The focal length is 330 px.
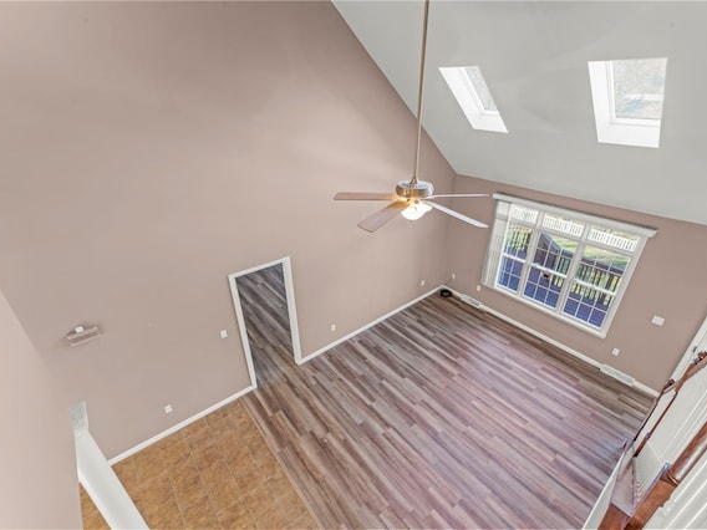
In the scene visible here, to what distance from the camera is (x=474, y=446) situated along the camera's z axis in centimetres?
421

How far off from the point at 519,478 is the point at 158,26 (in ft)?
19.6

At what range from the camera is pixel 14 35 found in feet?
8.02

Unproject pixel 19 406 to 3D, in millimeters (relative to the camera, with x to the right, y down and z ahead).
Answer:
(-1083, 459, 1113)

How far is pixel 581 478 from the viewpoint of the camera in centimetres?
382

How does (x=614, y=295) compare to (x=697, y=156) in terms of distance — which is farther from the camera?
(x=614, y=295)

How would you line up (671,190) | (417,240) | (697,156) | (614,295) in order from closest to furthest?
(697,156), (671,190), (614,295), (417,240)

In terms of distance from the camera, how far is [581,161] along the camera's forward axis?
409cm

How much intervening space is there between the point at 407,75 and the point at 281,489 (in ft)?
17.6

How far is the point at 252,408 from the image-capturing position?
4.80m

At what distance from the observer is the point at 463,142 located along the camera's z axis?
5256 mm

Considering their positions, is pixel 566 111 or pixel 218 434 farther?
pixel 218 434

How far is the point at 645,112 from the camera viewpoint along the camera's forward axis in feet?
10.7

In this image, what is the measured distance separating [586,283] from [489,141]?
2.93 meters

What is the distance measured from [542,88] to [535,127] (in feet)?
2.37

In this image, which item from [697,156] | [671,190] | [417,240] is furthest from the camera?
[417,240]

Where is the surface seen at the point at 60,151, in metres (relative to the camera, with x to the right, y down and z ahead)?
(-2.42, -0.94, 2.82)

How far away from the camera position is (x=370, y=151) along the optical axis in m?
4.89

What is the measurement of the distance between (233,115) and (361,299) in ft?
11.7

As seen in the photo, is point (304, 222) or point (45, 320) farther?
point (304, 222)

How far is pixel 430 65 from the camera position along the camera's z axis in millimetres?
3884

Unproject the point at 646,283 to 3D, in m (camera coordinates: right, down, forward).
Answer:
(4.37, 0.27, 4.67)

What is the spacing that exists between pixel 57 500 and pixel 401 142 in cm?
527
